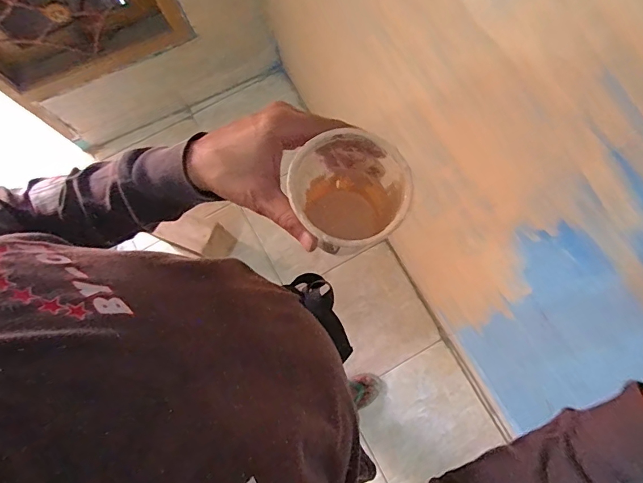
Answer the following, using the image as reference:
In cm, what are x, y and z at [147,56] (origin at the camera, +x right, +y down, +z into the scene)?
(-54.4, -58.2, 138.6)

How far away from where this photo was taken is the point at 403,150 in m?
0.88

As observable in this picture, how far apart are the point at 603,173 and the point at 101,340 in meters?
0.47

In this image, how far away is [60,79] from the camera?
1.37 meters

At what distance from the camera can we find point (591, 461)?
288 mm

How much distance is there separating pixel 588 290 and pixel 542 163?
0.603 ft

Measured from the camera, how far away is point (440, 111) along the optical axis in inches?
27.37

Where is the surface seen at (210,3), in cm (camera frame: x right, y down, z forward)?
(-32.8, -71.5, 130.8)

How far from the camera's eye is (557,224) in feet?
1.77

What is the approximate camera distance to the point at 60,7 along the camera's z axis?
1.21 m

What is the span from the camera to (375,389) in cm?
137.2

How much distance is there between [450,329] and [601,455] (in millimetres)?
1089

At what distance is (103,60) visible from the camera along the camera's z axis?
4.456 ft

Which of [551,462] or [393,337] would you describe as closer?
[551,462]

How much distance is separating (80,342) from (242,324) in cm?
12.9

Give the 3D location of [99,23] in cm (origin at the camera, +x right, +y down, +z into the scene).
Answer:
(-63.5, -62.7, 127.8)

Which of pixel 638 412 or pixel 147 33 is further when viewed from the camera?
pixel 147 33

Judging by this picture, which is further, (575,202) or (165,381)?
(575,202)

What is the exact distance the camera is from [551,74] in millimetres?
425

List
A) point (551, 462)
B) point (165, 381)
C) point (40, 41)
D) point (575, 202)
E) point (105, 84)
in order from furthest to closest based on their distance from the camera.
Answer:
1. point (105, 84)
2. point (40, 41)
3. point (575, 202)
4. point (551, 462)
5. point (165, 381)

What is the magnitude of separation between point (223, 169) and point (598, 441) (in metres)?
0.34

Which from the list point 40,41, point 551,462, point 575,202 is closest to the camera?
point 551,462

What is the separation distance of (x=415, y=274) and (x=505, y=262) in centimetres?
66.2
